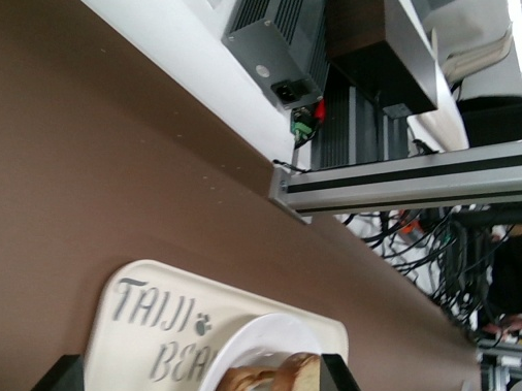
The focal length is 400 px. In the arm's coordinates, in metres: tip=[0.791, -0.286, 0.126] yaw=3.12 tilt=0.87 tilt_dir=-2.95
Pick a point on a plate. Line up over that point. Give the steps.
Plate: pixel (250, 345)
Going straight down, the gripper lands at: (52, 323)
Offset right in the picture: about 0.183 m
Offset up in the picture: about -0.048 m
Picture right, in the arm's axes = (cos(yaw), sin(yaw)) = (cos(3.12), sin(3.12)) = (-1.000, 0.022)
Picture up, in the arm's axes = (-sin(yaw), cos(yaw)) = (-0.022, -1.000)
Move = offset right * picture right + offset up * picture up = 0.183 * (-1.000, 0.022) + (-0.048) * (-0.022, -1.000) = (-0.182, 0.052) m
Goal = tip + move = (0.791, -0.286) + (-0.182, 0.052) = (0.609, -0.234) m
Distance to move = sqrt((-0.182)^2 + 0.052^2) = 0.189 m
Lined up already (within 0.02 m)? 0.189 >= 0.02, so no
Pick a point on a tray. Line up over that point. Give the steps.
Tray: pixel (138, 366)
Going straight down, the gripper lands at: (52, 323)
Offset right in the picture: about 0.065 m
Offset up in the picture: about -0.042 m
Picture right, in the arm's axes = (cos(yaw), sin(yaw)) = (cos(3.12), sin(3.12)) = (-1.000, 0.022)
Picture up, in the arm's axes = (-sin(yaw), cos(yaw)) = (-0.022, -1.000)
Move = offset right * picture right + offset up * picture up = 0.065 * (-1.000, 0.022) + (-0.042) * (-0.022, -1.000) = (-0.064, 0.043) m
Goal = tip + move = (0.791, -0.286) + (-0.064, 0.043) = (0.727, -0.243) m
Distance to move = sqrt((-0.064)^2 + 0.043^2) = 0.077 m
Lined up already (within 0.02 m)? 0.077 >= 0.02, so no
